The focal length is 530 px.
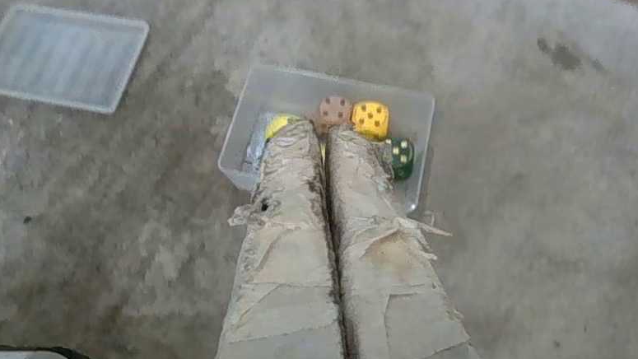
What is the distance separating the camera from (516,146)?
79.6 centimetres

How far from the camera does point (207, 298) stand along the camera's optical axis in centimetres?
70.0

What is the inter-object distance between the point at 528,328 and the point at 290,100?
0.453 m

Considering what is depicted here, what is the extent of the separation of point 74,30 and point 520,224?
786 millimetres

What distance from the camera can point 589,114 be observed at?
82.2cm

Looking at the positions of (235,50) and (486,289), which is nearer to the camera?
(486,289)

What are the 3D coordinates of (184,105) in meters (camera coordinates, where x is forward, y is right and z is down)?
(0.823, -0.215, -0.117)

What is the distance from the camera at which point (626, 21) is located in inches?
35.23

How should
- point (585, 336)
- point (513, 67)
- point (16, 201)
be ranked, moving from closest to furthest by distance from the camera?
point (585, 336) → point (16, 201) → point (513, 67)

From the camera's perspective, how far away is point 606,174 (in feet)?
2.566

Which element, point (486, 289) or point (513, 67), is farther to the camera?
point (513, 67)

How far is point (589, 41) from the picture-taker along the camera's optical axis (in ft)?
2.876

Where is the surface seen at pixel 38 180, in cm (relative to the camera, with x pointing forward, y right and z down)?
(76.9, -42.8, 0.2)

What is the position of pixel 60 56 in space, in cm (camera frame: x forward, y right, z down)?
(86.3, -44.2, -21.0)

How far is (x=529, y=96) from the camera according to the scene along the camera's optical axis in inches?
32.77

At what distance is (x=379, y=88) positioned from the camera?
2.473 feet

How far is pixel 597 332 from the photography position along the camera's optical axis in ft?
2.276

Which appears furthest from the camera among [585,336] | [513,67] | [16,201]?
[513,67]

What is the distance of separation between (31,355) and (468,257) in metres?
0.534

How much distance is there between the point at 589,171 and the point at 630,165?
6.0 centimetres

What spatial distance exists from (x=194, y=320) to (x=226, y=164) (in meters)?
0.217

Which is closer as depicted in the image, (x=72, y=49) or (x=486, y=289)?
(x=486, y=289)

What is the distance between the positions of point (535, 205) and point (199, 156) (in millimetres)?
487
